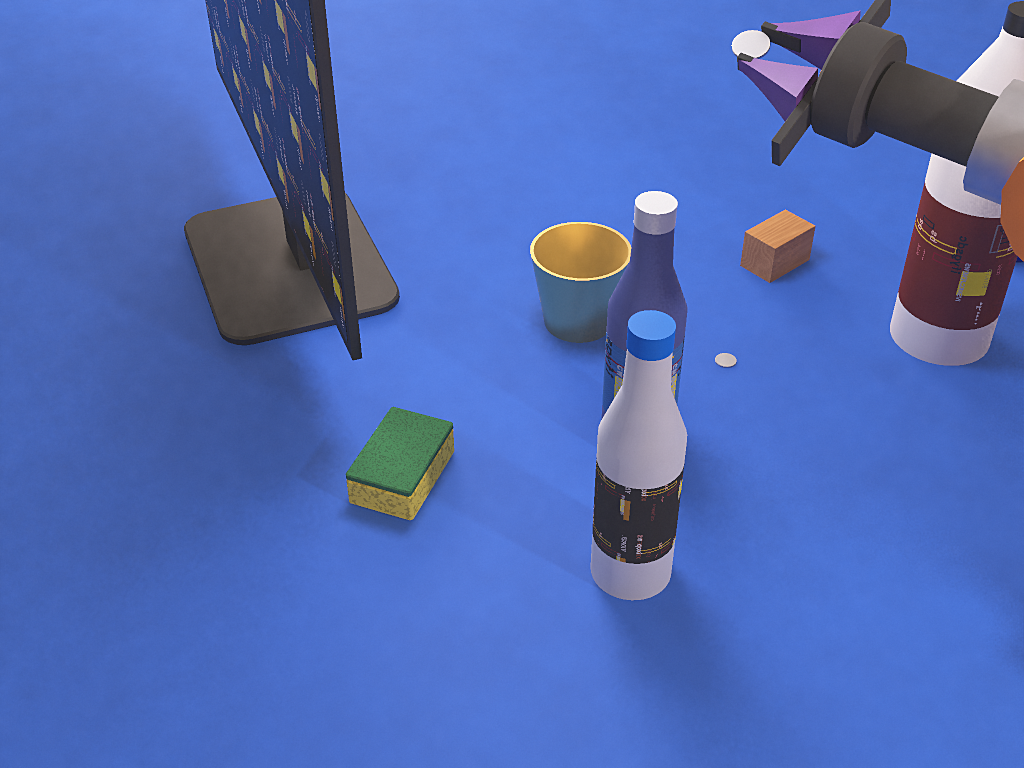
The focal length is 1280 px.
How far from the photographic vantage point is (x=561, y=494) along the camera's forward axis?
1.01 m

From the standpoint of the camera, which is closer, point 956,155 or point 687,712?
point 956,155

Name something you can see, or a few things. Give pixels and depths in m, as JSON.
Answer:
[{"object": "sponge", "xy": [400, 463], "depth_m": 0.990}]

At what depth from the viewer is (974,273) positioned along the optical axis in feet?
3.48

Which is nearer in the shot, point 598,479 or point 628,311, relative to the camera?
point 598,479

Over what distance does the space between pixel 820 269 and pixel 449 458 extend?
43.7 centimetres

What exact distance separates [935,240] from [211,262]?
26.10 inches

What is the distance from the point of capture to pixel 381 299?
1.19 meters

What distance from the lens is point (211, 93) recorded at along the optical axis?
1507mm

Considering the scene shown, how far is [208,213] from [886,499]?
0.72m

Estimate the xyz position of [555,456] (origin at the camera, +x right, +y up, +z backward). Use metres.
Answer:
(0.035, -0.059, -1.043)

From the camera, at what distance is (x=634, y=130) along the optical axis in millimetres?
1439

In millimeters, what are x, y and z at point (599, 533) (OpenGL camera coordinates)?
(62, -106, -906)

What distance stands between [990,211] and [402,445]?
1.654 ft

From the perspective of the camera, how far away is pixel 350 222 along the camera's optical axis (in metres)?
1.28

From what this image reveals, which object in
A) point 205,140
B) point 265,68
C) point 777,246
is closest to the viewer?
point 265,68

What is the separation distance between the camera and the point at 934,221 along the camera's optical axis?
105.5 cm

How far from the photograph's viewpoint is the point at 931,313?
1.10 meters
